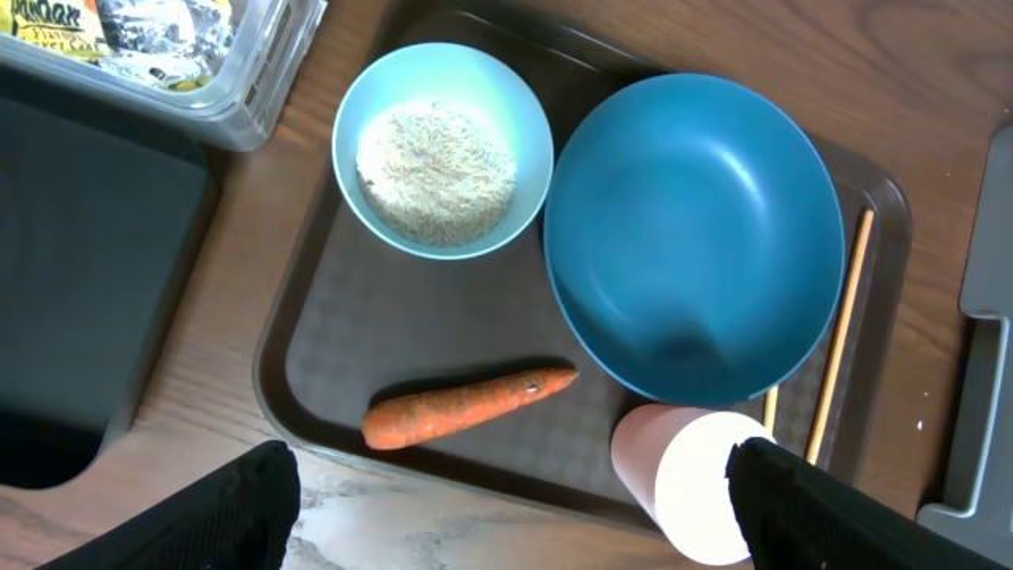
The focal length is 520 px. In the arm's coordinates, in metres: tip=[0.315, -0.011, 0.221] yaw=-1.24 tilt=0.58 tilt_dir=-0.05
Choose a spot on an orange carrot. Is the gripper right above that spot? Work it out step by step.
Orange carrot: at (417, 418)
Where the gripper would land: (422, 368)
Gap right in the image ~ -0.005 m
Gap up in the image ~ -0.026 m
Image right, in the arm's axes = (cos(yaw), sin(yaw)) = (cos(-1.24), sin(-1.24)) = (0.325, -0.946)
Image up, in the arm's axes = (-sin(yaw), cos(yaw)) = (0.946, 0.325)
Move = gap right * image right + gap up * image up = -0.005 * (0.325, -0.946) + (-0.026) * (0.946, 0.325) = (-0.026, -0.004) m
New position = tip + move = (0.315, -0.011) + (-0.026, -0.004) = (0.289, -0.015) m
Length of the move = sqrt((-0.026)**2 + (-0.004)**2) = 0.026 m
Lined up (within 0.02 m)? 0.026 >= 0.02, so no
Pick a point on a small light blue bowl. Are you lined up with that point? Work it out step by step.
Small light blue bowl: at (431, 72)
Where the gripper would land: (422, 368)
Gap right in the image ~ 0.000 m
Gap up in the image ~ 0.171 m
Image right, in the arm's axes = (cos(yaw), sin(yaw)) = (cos(-1.24), sin(-1.24)) = (0.325, -0.946)
Image up, in the arm's axes = (-sin(yaw), cos(yaw)) = (0.946, 0.325)
Move = gap right * image right + gap up * image up = 0.000 * (0.325, -0.946) + 0.171 * (0.946, 0.325) = (0.162, 0.056) m
New position = tip + move = (0.315, -0.011) + (0.162, 0.056) = (0.477, 0.045) m
Length of the move = sqrt(0.162**2 + 0.056**2) = 0.171 m
Lined up (within 0.02 m)? 0.171 >= 0.02, so no
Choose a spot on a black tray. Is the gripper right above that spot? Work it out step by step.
Black tray: at (377, 333)
Where the gripper would land: (422, 368)
Gap right in the image ~ -0.028 m
Gap up in the image ~ 0.021 m
Image right, in the arm's axes = (cos(yaw), sin(yaw)) = (cos(-1.24), sin(-1.24)) = (0.325, -0.946)
Image up, in the arm's axes = (-sin(yaw), cos(yaw)) = (0.946, 0.325)
Move = gap right * image right + gap up * image up = -0.028 * (0.325, -0.946) + 0.021 * (0.946, 0.325) = (0.011, 0.033) m
New position = tip + move = (0.315, -0.011) + (0.011, 0.033) = (0.326, 0.022) m
Length of the move = sqrt(0.011**2 + 0.033**2) = 0.035 m
Lined up (within 0.02 m)? 0.035 >= 0.02, so no
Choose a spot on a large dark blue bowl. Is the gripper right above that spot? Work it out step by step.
Large dark blue bowl: at (694, 228)
Where the gripper would land: (422, 368)
Gap right in the image ~ 0.183 m
Gap up in the image ~ 0.094 m
Image right, in the arm's axes = (cos(yaw), sin(yaw)) = (cos(-1.24), sin(-1.24)) = (0.325, -0.946)
Image up, in the arm's axes = (-sin(yaw), cos(yaw)) = (0.946, 0.325)
Move = gap right * image right + gap up * image up = 0.183 * (0.325, -0.946) + 0.094 * (0.946, 0.325) = (0.148, -0.143) m
New position = tip + move = (0.315, -0.011) + (0.148, -0.143) = (0.463, -0.154) m
Length of the move = sqrt(0.148**2 + (-0.143)**2) = 0.206 m
Lined up (within 0.02 m)? 0.206 >= 0.02, so no
